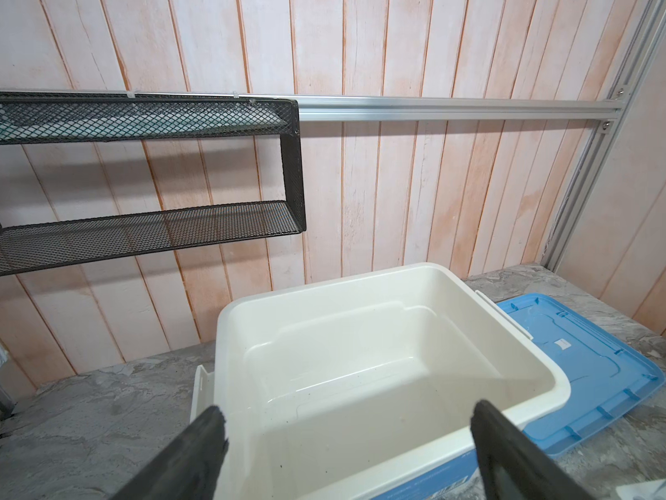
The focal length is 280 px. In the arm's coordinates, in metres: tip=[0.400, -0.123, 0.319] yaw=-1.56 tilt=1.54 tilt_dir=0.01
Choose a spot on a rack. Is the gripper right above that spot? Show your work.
Rack: pixel (35, 113)
Where the gripper would land: below the image
Gap right in the image ≈ -0.251 m
Gap up in the image ≈ 0.196 m
Image right, in the arm's axes = (cos(yaw), sin(yaw)) = (cos(-1.56), sin(-1.56)) = (0.011, -1.000)
Image up, in the arm's axes = (-sin(yaw), cos(yaw)) = (1.000, 0.011)
Move = gap right × image right + gap up × image up = -0.251 × (0.011, -1.000) + 0.196 × (1.000, 0.011) = (0.193, 0.253) m
New position = tip + move = (0.400, -0.123) + (0.193, 0.253) = (0.593, 0.130) m
Length of the move = √(0.193² + 0.253²) = 0.318 m
Lined up (within 0.02 m)? 0.318 ≥ 0.02, so no
